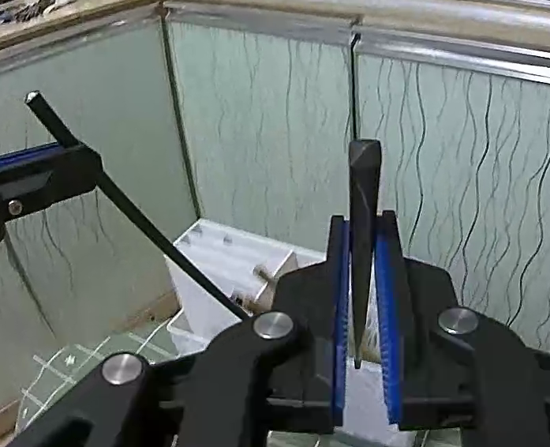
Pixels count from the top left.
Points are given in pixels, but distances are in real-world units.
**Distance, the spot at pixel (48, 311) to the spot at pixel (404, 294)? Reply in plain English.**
Taking depth into account, the spot at pixel (48, 311) and the spot at pixel (404, 294) are 0.99 m apart.

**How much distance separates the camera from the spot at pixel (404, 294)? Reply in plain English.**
The depth of the spot at pixel (404, 294) is 0.09 m.

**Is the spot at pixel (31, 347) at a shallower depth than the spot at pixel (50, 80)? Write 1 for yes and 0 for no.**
0

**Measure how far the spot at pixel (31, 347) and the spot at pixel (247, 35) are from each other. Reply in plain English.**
From the spot at pixel (31, 347) to the spot at pixel (247, 35) it is 0.77 m.

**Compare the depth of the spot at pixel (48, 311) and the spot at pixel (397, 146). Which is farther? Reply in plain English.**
Of the spot at pixel (48, 311) and the spot at pixel (397, 146), the camera is farther from the spot at pixel (48, 311).

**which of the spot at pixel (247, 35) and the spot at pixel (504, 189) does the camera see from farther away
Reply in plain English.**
Out of the spot at pixel (247, 35) and the spot at pixel (504, 189), the one further from the camera is the spot at pixel (247, 35).

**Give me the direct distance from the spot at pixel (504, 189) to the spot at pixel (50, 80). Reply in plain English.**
The 3D distance between the spot at pixel (504, 189) and the spot at pixel (50, 80) comes to 0.75 m.

